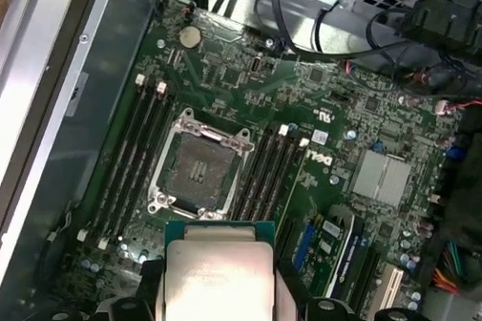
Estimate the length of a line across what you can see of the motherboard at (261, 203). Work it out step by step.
Actual size: about 30.9 cm
Opposite edges: (103, 145), (420, 262)
Size in the image = sqrt((420 - 103)^2 + (262 - 145)^2) = 338 px
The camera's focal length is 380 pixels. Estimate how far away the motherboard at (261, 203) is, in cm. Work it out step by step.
Depth = focal length * actual size / size in the image = 380 * 30.9 / 338 = 34.7 cm
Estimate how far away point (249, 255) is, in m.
0.148
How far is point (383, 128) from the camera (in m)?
0.352
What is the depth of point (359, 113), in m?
0.352
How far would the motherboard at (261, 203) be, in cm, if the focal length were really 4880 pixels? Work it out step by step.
Depth = focal length * actual size / size in the image = 4880 * 30.9 / 338 = 446.1 cm
